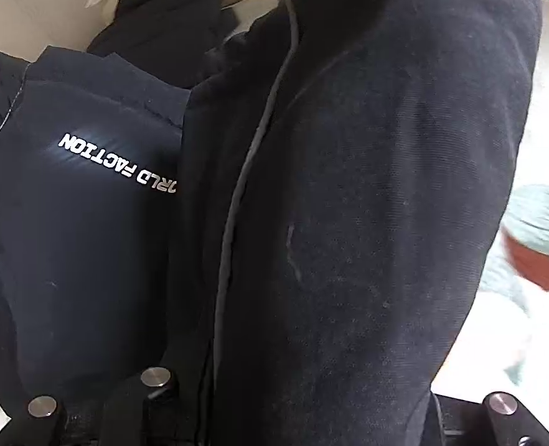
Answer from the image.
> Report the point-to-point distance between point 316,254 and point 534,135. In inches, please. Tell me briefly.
~15.4 in
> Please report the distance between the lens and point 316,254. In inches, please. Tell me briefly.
I'd say 2.8 in.
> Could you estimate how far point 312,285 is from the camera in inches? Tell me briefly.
Estimated at 2.7 in.
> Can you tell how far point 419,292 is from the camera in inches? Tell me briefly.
About 2.7 in.
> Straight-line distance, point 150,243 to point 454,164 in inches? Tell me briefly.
About 5.4 in apart.
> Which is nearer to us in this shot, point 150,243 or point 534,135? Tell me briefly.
Point 150,243 is nearer the lens.
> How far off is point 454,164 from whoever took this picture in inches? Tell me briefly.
About 2.8 in from the camera.
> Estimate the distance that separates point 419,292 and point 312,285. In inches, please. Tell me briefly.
About 0.8 in.
